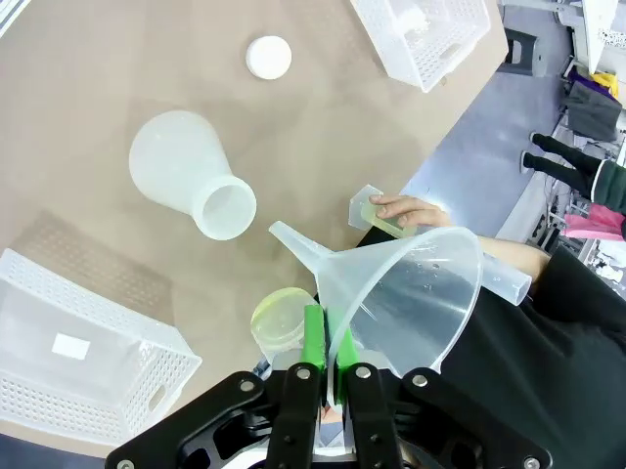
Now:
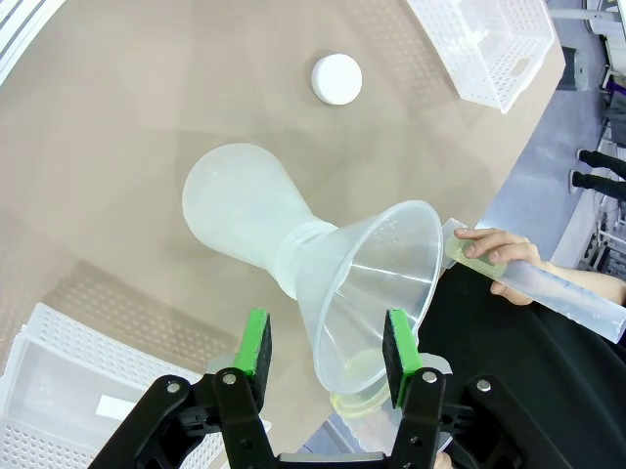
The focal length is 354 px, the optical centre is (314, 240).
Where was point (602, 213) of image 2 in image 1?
[553, 195]
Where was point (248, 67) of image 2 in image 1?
[192, 46]
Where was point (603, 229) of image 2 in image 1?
[553, 211]
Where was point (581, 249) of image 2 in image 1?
[529, 228]
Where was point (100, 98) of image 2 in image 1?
[65, 71]
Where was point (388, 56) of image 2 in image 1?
[320, 37]
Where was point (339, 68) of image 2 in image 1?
[271, 48]
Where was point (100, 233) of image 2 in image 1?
[60, 186]
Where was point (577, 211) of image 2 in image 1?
[527, 191]
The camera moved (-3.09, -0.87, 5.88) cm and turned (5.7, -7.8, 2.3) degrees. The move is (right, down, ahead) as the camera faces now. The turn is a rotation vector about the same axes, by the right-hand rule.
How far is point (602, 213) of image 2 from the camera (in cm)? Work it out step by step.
In image 1: (553, 195)
Lens distortion: too large to triangulate
Depth ≈ 352.4 cm
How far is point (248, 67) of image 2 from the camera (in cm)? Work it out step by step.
In image 1: (192, 46)
Lens distortion: too large to triangulate
Depth ≈ 29.6 cm
